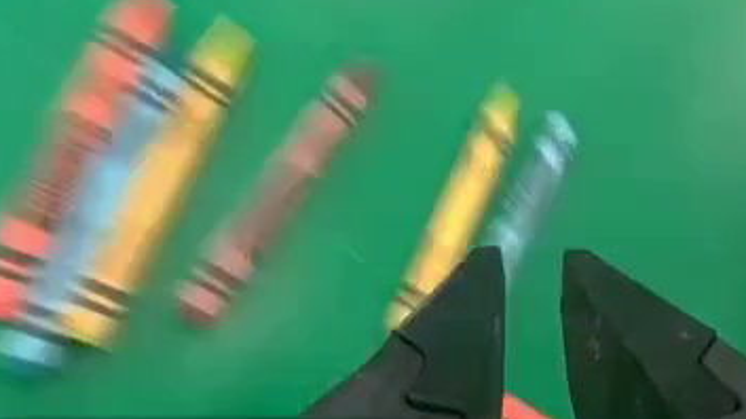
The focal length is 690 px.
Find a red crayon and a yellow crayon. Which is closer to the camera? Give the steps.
Red crayon: pixel (9, 259), depth ≈ 14.9 cm
Yellow crayon: pixel (220, 58), depth ≈ 18.8 cm
Depths: 14.9 < 18.8
Closer to the camera: red crayon
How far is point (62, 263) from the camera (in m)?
0.154
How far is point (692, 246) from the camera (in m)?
0.253
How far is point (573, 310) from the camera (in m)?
0.096
